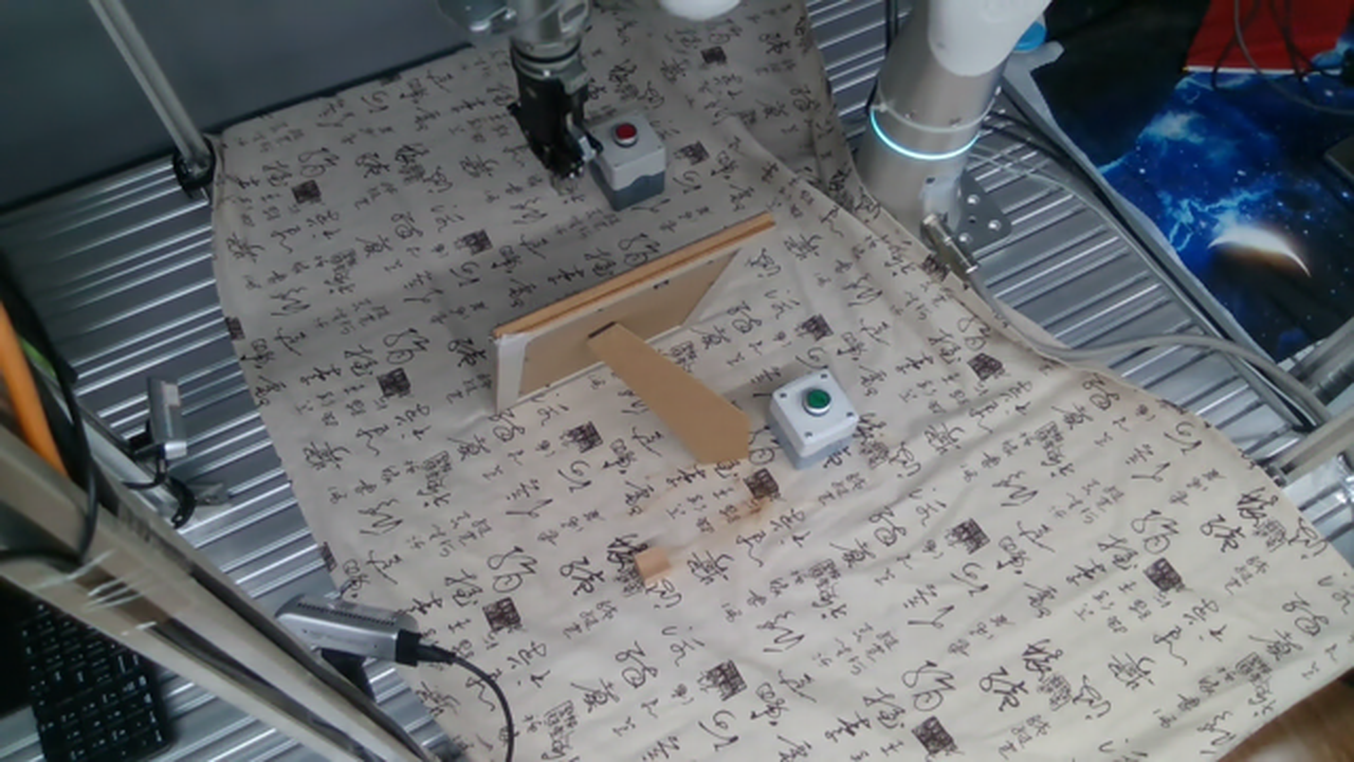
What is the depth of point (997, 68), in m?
0.987
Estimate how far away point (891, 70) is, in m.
1.029
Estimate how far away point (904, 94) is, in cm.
102.5
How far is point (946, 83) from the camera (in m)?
0.988
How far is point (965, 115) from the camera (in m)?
1.031
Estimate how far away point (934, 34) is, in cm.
93.9
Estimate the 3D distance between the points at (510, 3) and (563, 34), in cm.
5.8
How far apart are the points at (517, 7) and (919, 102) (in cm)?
42.3
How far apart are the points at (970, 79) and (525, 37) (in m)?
0.443
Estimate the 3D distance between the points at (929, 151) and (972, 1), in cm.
20.9
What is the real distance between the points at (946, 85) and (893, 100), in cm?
6.9
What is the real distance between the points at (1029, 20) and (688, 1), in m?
0.349
